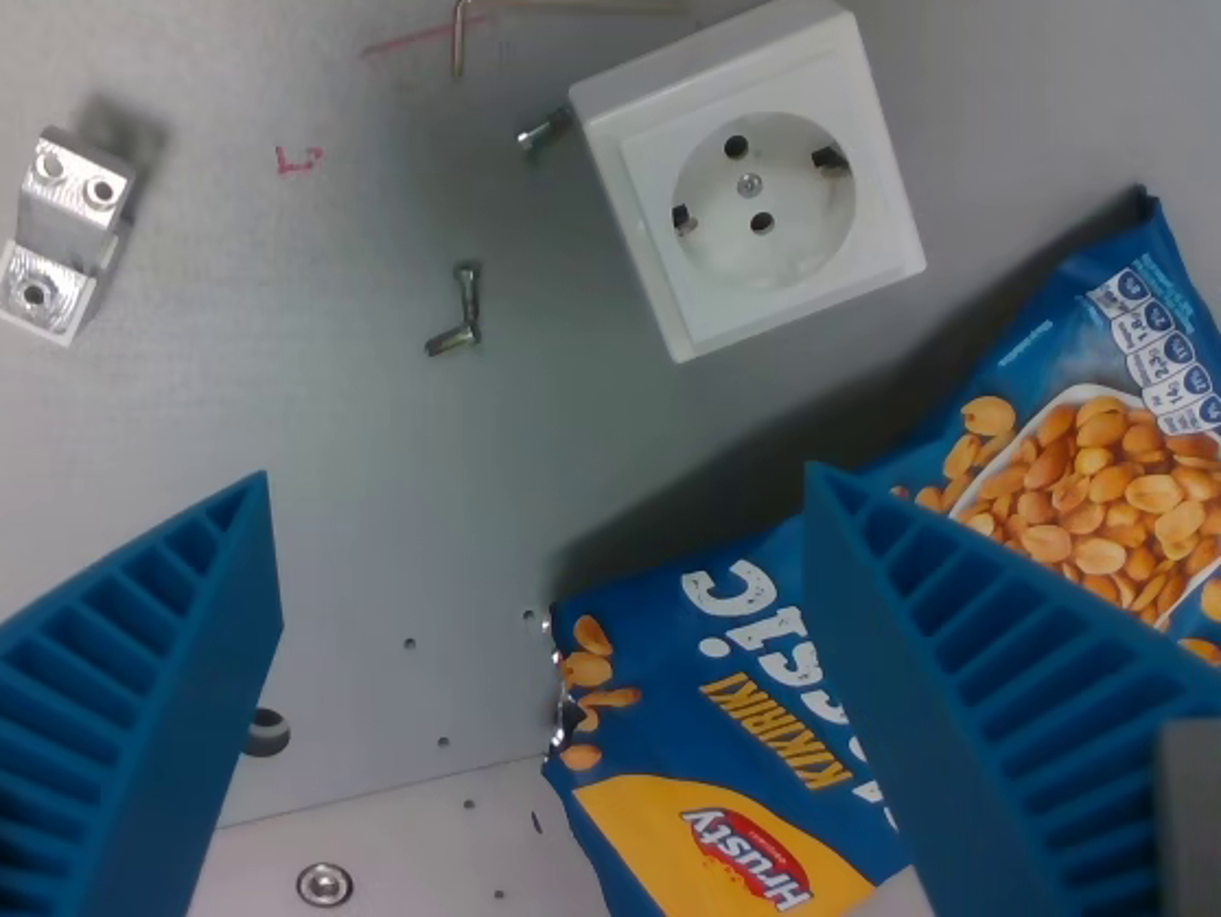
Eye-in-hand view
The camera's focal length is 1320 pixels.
What's the minimum gripper opening that fits around the metal bracket seen at 71,228 (millimeters)? Just the number. -> 25
Quick check: width of the white wall socket seen at 751,233 (millimeters)? Just the number. -> 61
how far is it the metal bracket seen at 71,228 to the white wall socket seen at 751,233
(in millimeters) Just the number. -> 162
